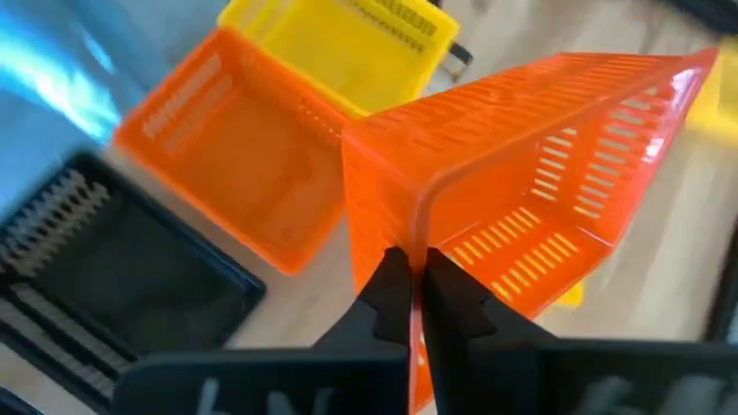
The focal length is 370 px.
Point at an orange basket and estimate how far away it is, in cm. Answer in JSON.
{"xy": [232, 133], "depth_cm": 30.3}
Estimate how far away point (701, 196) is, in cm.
55.4
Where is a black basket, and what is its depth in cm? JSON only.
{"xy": [121, 289], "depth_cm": 35.0}
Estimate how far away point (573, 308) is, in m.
0.485
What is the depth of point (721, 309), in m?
0.509
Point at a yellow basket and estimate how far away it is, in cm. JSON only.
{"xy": [364, 46], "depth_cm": 33.8}
